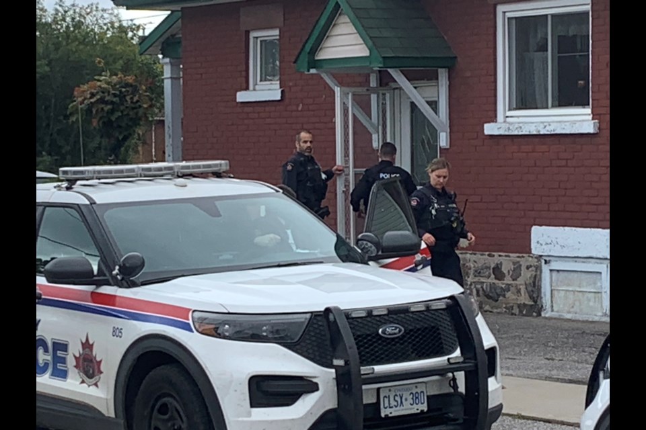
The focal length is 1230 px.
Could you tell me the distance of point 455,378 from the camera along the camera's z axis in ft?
21.6

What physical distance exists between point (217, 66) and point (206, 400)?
10.9m

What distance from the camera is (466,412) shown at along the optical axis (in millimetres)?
6570

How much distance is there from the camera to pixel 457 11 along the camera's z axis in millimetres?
13688

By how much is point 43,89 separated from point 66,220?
29.1 m

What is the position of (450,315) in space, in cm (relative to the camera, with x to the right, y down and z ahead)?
(69, 54, 668)

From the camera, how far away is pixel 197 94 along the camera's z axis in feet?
56.0

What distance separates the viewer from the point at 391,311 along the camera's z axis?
256 inches

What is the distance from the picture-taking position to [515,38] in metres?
13.4

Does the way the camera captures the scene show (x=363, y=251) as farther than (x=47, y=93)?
No

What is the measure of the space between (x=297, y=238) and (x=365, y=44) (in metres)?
6.05

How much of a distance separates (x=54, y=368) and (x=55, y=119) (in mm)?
29094

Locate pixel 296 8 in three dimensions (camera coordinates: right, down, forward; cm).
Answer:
(-33, -259, 1546)

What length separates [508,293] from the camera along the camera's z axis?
13.4 meters

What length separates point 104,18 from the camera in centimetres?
4509

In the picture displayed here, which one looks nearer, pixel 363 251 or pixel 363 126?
pixel 363 251

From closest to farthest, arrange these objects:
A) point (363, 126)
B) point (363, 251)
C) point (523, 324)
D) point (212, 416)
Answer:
point (212, 416)
point (363, 251)
point (523, 324)
point (363, 126)

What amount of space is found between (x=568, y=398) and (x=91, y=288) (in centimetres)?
375

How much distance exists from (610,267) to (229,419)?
6.94 ft

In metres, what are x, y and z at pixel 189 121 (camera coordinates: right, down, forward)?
(-1.87, -1.30, 17.27)

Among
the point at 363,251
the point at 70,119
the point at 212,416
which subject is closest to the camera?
the point at 212,416

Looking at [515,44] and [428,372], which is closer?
[428,372]

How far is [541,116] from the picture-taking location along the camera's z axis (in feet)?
42.9
